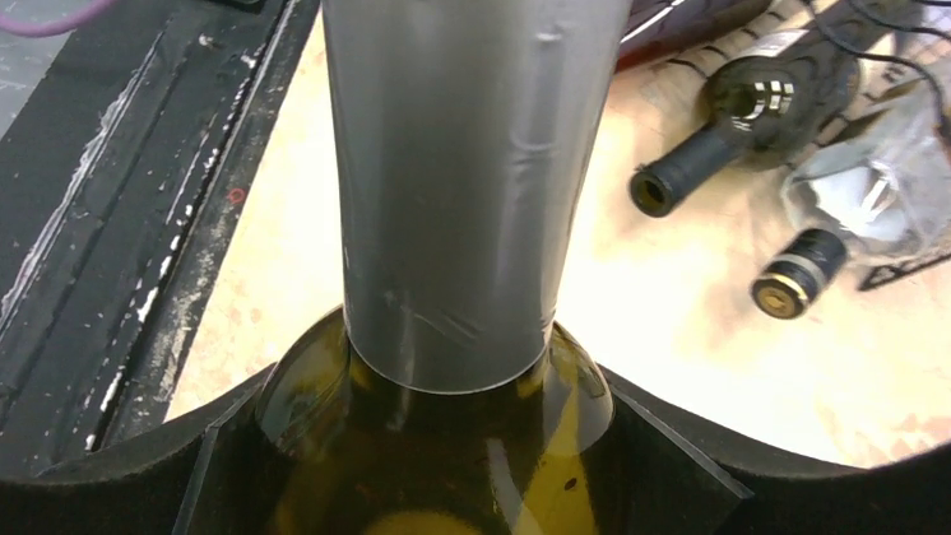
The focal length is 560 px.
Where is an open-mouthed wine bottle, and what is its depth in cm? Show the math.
Position in the image: (876, 191)
Edges: (834, 144), (925, 250)
Span in the image = sqrt((925 - 834)^2 + (250 - 144)^2) = 140 px
Physical span: about 8.0 cm
Depth = focal length * physical span / span in the image = 560 * 8.0 / 140 = 32.0 cm
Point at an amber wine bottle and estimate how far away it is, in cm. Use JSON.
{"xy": [434, 417], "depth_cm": 8.0}
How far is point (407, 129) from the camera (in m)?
0.062
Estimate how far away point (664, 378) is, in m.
0.325
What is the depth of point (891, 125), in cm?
33.7
